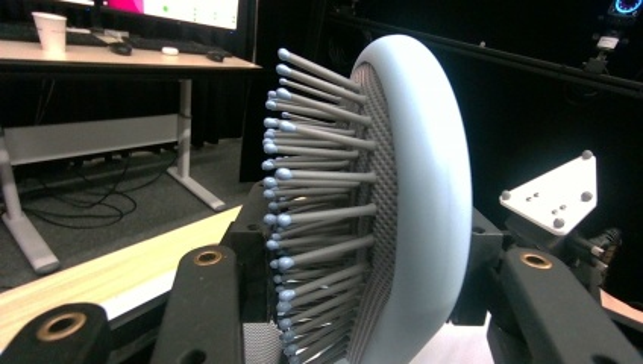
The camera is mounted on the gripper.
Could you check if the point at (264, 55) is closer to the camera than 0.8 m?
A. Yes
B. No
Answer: B. No
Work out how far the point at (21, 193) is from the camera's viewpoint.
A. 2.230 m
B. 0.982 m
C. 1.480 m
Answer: C. 1.480 m
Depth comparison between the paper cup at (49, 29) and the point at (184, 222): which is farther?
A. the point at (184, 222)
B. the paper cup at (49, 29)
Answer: A. the point at (184, 222)
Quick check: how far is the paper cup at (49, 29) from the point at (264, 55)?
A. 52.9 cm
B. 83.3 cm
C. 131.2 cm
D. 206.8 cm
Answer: B. 83.3 cm
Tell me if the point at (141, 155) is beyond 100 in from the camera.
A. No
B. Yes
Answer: A. No
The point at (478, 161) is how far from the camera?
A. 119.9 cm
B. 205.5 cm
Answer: A. 119.9 cm
